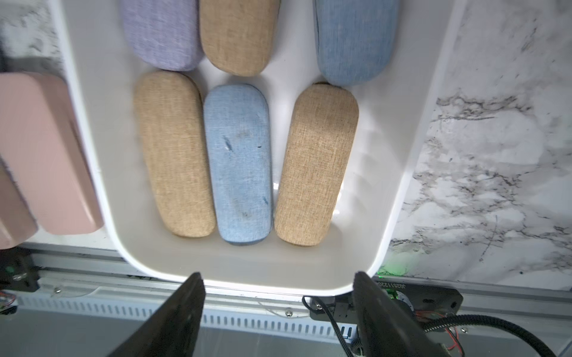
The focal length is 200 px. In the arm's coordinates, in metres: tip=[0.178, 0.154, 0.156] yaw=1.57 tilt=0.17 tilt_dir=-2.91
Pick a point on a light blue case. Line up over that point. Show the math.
Light blue case: pixel (237, 124)
Where the gripper would land: (285, 191)
Gap right in the image ~ -0.045 m
Gap up in the image ~ 0.063 m
Image right, in the arm's axes = (cos(yaw), sin(yaw)) = (cos(1.57), sin(1.57)) = (0.001, 1.000)
Image up, in the arm's axes = (-sin(yaw), cos(yaw)) = (-1.000, 0.001)
Move = gap right * image right + gap up * image up = -0.045 * (0.001, 1.000) + 0.063 * (-1.000, 0.001) = (-0.063, -0.045) m
Target = tip + move = (0.178, 0.154) + (-0.063, -0.045) = (0.115, 0.109) m
Distance to move = sqrt((-0.063)**2 + (-0.045)**2) = 0.077 m
Already lined up (within 0.02 m)? 0.077 >= 0.02, so no
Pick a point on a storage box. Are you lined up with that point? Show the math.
Storage box: pixel (277, 267)
Where the gripper would land: (285, 191)
Gap right in the image ~ -0.007 m
Gap up in the image ~ -0.070 m
Image right, in the arm's axes = (cos(yaw), sin(yaw)) = (cos(1.57), sin(1.57)) = (0.001, 1.000)
Image up, in the arm's axes = (-sin(yaw), cos(yaw)) = (-1.000, 0.001)
Move = gap right * image right + gap up * image up = -0.007 * (0.001, 1.000) + (-0.070) * (-1.000, 0.001) = (0.070, -0.007) m
Target = tip + move = (0.178, 0.154) + (0.070, -0.007) = (0.248, 0.147) m
Distance to move = sqrt(0.070**2 + (-0.007)**2) = 0.070 m
Lined up (within 0.02 m)? 0.070 >= 0.02, so no
